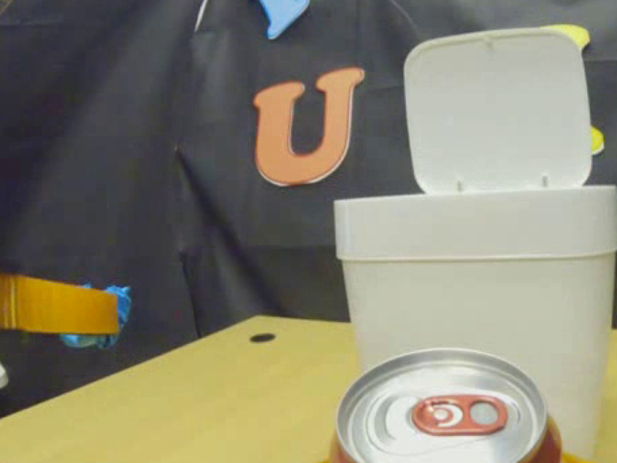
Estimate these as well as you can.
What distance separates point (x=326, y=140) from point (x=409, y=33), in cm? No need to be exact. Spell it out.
thirty-three centimetres
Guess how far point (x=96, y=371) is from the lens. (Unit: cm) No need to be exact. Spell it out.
one hundred one centimetres
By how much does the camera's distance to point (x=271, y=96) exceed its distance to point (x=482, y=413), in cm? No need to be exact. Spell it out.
ninety-eight centimetres
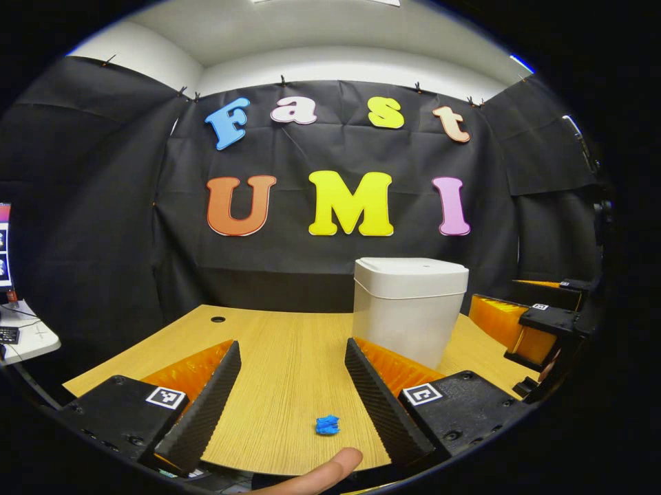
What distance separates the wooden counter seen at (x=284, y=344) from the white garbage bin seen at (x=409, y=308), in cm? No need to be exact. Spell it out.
thirty-eight centimetres
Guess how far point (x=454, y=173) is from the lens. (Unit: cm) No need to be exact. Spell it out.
eighty-two centimetres
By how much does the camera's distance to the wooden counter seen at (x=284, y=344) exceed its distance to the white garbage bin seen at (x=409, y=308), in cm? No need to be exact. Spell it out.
twenty-one centimetres
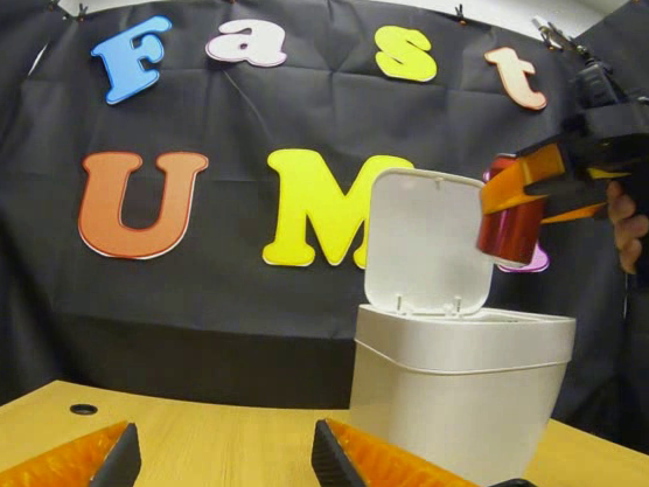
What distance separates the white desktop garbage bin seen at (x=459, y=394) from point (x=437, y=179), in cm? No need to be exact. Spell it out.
twenty-eight centimetres
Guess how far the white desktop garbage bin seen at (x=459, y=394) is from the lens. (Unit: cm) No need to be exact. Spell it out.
twenty-five centimetres
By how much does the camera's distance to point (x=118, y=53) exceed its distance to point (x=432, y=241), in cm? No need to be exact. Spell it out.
thirty-five centimetres
